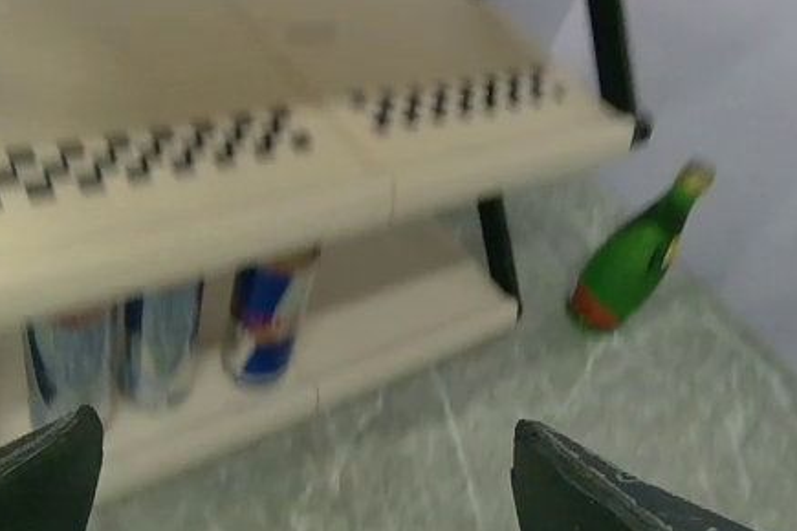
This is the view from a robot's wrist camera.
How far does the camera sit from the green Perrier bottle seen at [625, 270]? The green Perrier bottle seen at [625, 270] sits about 65.6 centimetres away.
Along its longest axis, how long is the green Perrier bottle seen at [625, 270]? Roughly 17.3 centimetres at its longest.
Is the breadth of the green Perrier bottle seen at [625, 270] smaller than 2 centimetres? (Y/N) N.
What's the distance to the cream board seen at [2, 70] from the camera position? Looks like 38.2 centimetres.
